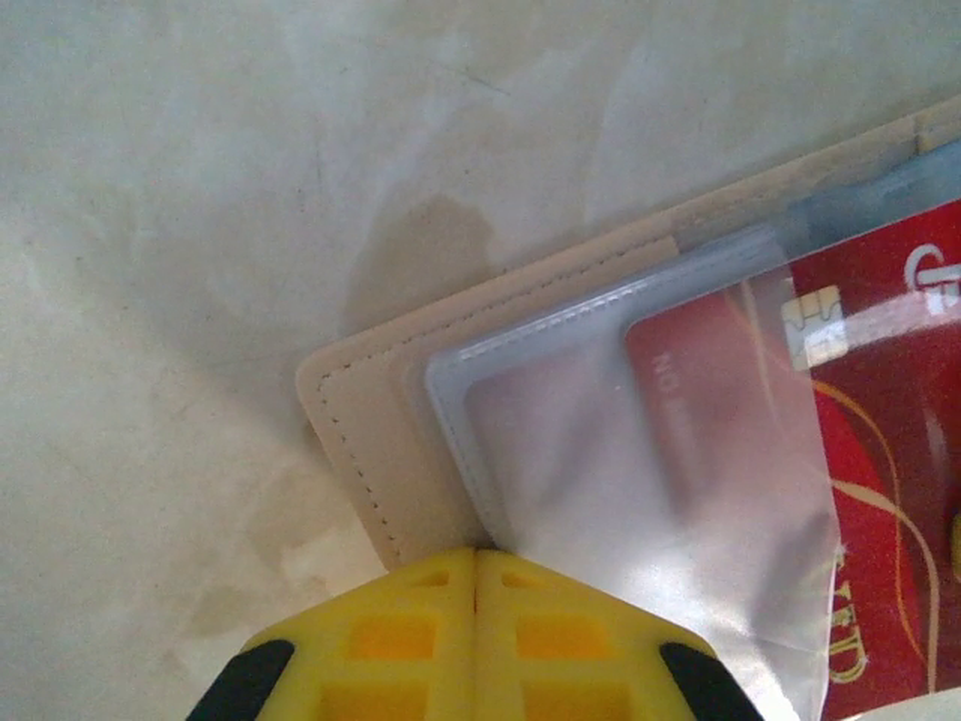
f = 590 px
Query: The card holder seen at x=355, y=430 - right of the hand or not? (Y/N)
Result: N
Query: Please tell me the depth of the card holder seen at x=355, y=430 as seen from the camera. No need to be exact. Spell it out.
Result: Eighty-seven millimetres
